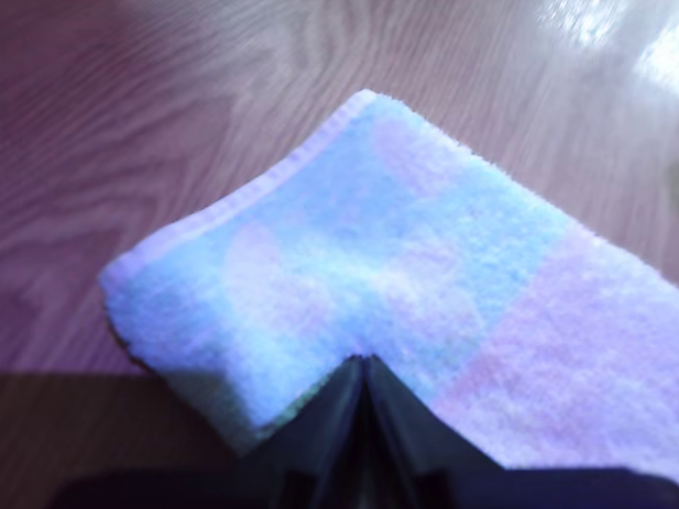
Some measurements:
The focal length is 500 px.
1. Tell me the distance from the camera to the spot at pixel 19,29.
Approx. 189 millimeters
2. Estimate the distance that separates the spot at pixel 19,29 and the spot at pixel 393,202.
Approx. 155 millimeters
3. Measure the spot at pixel 501,291 to the spot at pixel 113,360, straight line.
Approx. 109 millimeters
4. Looking at this photo, what's the depth of the spot at pixel 578,250?
Approx. 161 millimeters
